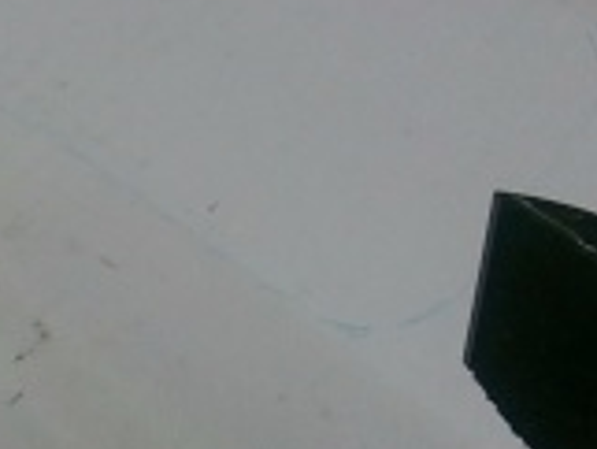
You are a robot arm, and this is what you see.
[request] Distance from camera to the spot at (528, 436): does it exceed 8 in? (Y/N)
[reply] N
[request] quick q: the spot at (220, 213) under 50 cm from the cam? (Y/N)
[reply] Y
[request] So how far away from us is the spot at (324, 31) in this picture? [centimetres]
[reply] 31.8
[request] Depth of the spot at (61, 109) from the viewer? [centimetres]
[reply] 27.7
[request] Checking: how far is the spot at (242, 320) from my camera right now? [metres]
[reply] 0.237
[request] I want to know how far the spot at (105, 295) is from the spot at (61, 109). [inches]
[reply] 3.1
